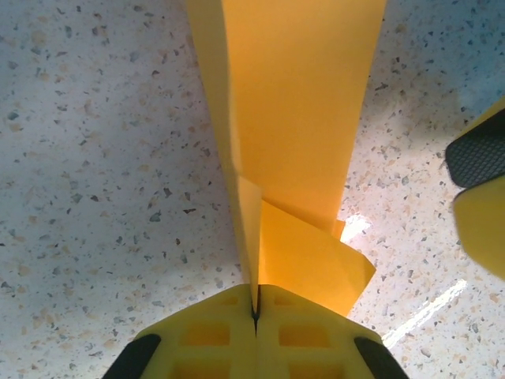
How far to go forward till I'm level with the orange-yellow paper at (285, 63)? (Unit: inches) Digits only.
2.0
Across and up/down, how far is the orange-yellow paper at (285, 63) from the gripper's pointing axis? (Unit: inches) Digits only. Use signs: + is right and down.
[0.4, -2.5]
